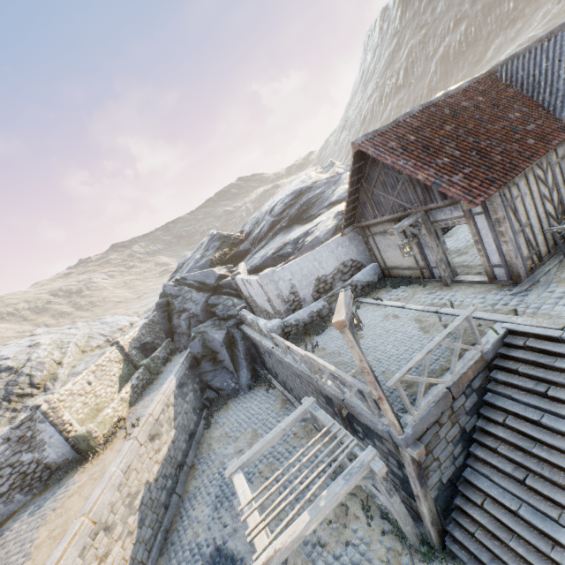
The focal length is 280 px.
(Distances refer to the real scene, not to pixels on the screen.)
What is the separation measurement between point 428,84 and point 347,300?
9609cm

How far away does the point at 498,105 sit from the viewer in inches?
400

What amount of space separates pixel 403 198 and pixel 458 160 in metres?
1.85

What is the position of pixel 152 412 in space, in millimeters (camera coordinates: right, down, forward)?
(-6201, 6201, 13453)

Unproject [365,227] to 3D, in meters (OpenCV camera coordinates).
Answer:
(3.69, -2.47, 12.64)

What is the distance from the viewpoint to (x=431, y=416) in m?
6.19

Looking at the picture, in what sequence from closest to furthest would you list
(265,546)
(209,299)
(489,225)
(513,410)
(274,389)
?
(265,546) < (513,410) < (489,225) < (274,389) < (209,299)

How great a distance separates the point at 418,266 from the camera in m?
11.2

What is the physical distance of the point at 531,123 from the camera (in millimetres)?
9273

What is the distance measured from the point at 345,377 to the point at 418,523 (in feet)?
13.5

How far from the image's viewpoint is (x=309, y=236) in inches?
747

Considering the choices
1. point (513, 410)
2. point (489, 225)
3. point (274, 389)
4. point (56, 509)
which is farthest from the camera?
point (274, 389)

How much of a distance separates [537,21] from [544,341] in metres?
83.9

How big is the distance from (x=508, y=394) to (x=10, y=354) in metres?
29.6

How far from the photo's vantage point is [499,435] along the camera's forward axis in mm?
6449

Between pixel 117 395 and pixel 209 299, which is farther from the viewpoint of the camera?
pixel 209 299

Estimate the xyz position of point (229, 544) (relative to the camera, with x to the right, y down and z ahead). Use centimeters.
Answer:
(-177, 867, 936)

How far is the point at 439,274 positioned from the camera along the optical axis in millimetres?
10680

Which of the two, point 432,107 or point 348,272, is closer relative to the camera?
point 432,107

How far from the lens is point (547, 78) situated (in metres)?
9.83

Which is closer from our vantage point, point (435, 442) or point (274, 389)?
point (435, 442)

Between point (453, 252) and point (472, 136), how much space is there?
5.09 m

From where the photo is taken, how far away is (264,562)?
532 centimetres
